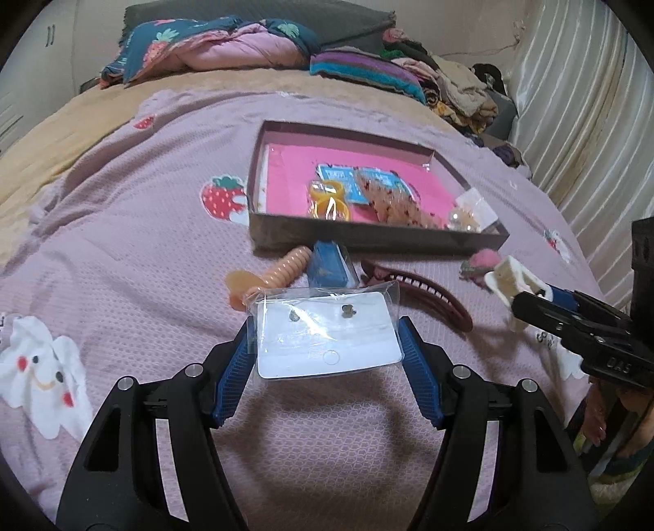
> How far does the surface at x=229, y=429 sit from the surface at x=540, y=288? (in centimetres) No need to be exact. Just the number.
24
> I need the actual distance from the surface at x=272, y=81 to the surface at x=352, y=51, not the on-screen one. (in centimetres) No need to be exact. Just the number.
56
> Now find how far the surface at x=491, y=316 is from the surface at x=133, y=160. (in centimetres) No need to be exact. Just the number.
46
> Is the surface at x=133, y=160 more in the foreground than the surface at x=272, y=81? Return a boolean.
True
